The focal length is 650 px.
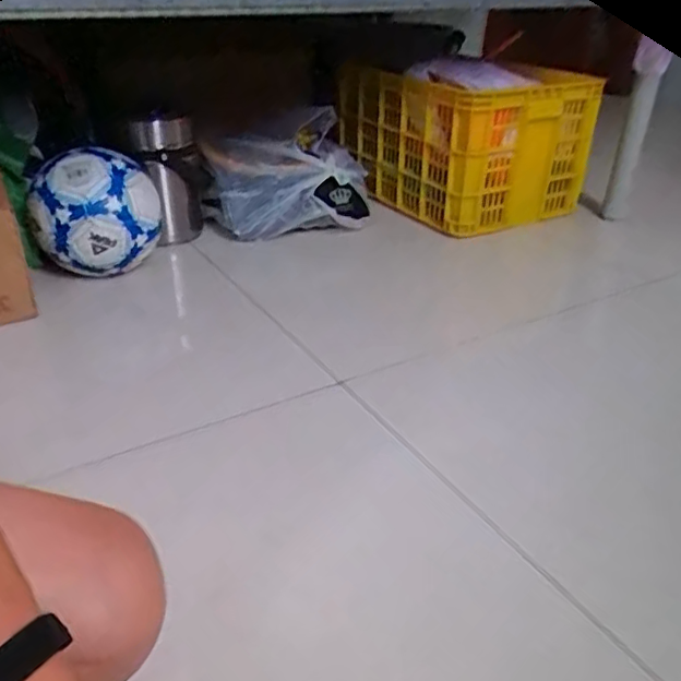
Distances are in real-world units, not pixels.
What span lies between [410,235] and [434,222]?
6.6 centimetres

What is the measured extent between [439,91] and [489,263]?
1.070 ft

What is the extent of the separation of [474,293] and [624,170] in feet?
1.08

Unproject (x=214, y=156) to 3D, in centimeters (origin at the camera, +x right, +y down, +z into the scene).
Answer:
(-23.1, -33.7, 119.3)

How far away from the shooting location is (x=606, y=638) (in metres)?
0.49

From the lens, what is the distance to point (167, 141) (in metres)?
1.10

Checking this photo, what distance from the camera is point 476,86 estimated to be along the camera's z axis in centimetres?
102.3

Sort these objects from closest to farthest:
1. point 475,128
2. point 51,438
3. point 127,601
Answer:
point 127,601 → point 51,438 → point 475,128

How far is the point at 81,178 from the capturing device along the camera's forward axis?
0.94 meters

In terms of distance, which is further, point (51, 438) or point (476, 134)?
point (476, 134)

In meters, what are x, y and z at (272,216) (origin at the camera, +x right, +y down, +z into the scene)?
(-0.125, -0.228, 1.198)

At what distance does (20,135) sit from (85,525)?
2.751ft

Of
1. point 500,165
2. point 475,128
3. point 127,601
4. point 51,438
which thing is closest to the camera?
point 127,601

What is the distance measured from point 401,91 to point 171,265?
0.54m

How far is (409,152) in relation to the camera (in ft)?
4.13

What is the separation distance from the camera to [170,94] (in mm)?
1113

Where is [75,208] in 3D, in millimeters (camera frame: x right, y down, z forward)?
(-379, -188, 933)

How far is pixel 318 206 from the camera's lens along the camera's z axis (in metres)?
1.18

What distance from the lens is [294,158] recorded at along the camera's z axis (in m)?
1.21

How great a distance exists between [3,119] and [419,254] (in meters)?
0.76

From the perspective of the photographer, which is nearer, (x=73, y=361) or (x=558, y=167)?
(x=73, y=361)

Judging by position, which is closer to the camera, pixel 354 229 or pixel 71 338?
pixel 71 338

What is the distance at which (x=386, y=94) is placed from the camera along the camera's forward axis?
1.28 m
